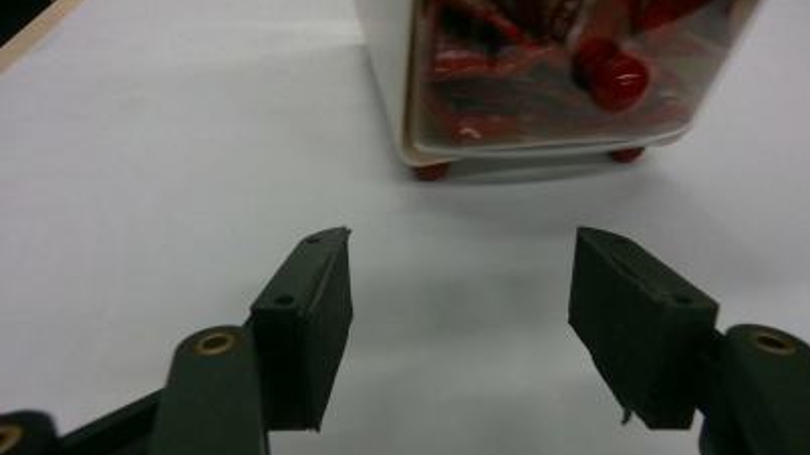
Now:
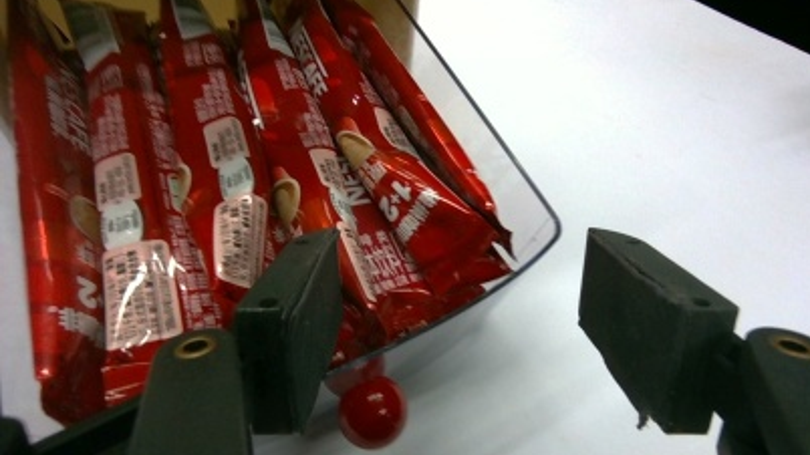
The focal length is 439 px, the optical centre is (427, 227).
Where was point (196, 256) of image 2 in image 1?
moved
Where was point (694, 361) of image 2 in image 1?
on the gripper
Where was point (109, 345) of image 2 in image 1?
moved
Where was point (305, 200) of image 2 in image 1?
moved
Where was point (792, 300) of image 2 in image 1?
out of view
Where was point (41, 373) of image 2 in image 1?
moved
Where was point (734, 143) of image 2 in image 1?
out of view
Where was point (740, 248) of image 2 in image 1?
out of view
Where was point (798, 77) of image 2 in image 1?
out of view
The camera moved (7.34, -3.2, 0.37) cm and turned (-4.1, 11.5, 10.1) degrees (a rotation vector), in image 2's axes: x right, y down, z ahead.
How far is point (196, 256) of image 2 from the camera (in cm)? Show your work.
Same point in image 1: it moved, so can't triangulate
Depth ≈ 10.3 cm
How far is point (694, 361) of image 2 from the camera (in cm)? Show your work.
Same point in image 1: it moves with the camera, so can't triangulate
Depth ≈ 6.7 cm
